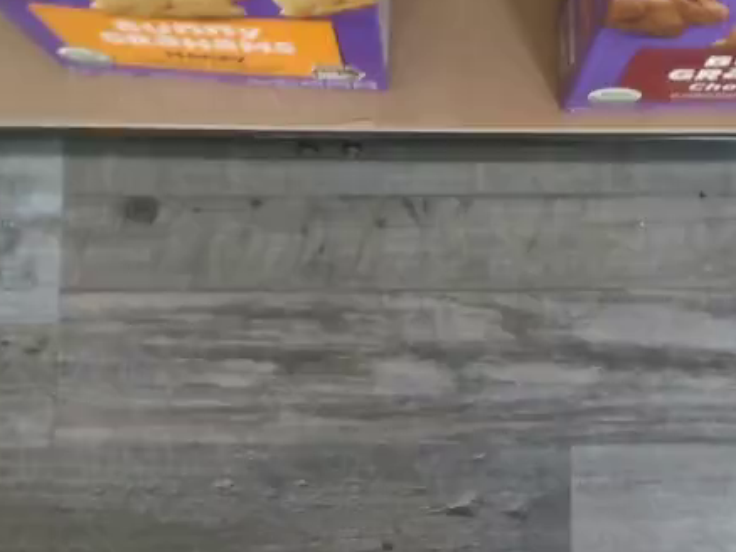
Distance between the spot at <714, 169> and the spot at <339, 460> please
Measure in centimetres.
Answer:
around 23.3 cm
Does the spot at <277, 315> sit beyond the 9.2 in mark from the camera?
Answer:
yes
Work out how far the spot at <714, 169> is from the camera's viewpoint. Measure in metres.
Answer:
around 0.494 m
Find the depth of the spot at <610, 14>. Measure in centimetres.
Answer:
around 32.2 cm
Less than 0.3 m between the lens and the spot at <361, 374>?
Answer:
no
